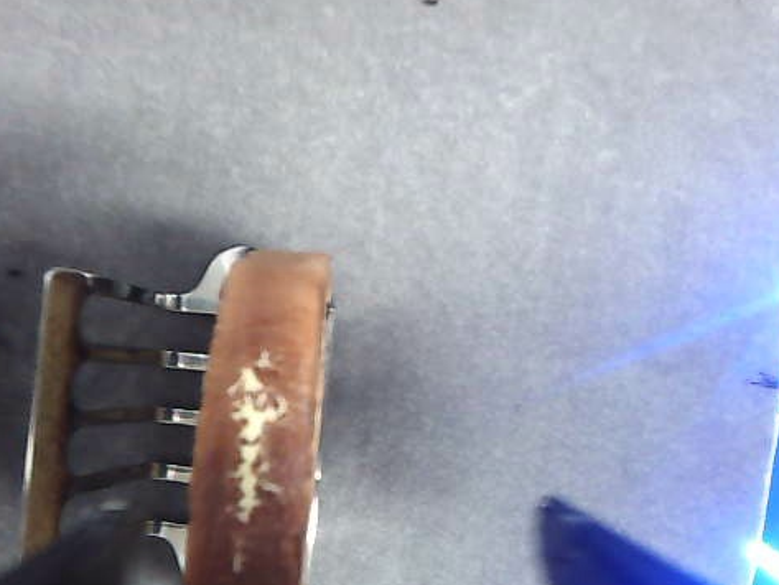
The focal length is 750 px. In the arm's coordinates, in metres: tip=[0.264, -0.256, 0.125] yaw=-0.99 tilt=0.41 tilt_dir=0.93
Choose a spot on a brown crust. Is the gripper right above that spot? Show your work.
Brown crust: pixel (251, 505)
Going straight down, the gripper lands at: (336, 524)
Offset right in the image: about -0.009 m
Offset up in the image: about 0.007 m
Image right, in the arm's axes = (cos(yaw), sin(yaw)) = (cos(-0.99), sin(-0.99)) = (0.549, -0.836)
Image up, in the arm's axes = (-sin(yaw), cos(yaw)) = (0.836, 0.549)
Move = offset right * image right + offset up * image up = -0.009 * (0.549, -0.836) + 0.007 * (0.836, 0.549) = (0.001, 0.011) m
Target = tip + move = (0.264, -0.256) + (0.001, 0.011) = (0.265, -0.245) m
Length of the move = sqrt(0.001^2 + 0.011^2) = 0.011 m
Lined up (within 0.02 m)? 0.011 < 0.02, so yes
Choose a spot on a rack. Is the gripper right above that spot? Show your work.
Rack: pixel (51, 399)
Going straight down, the gripper lands at: (336, 524)
Offset right in the image: about -0.101 m
Offset up in the image: about 0.022 m
Image right, in the arm's axes = (cos(yaw), sin(yaw)) = (cos(-0.99), sin(-0.99)) = (0.549, -0.836)
Image up, in the arm's axes = (-sin(yaw), cos(yaw)) = (0.836, 0.549)
Move = offset right * image right + offset up * image up = -0.101 * (0.549, -0.836) + 0.022 * (0.836, 0.549) = (-0.037, 0.097) m
Target = tip + move = (0.264, -0.256) + (-0.037, 0.097) = (0.227, -0.159) m
Length of the move = sqrt((-0.037)^2 + 0.097^2) = 0.104 m
Lined up (within 0.02 m)? 0.104 >= 0.02, so no
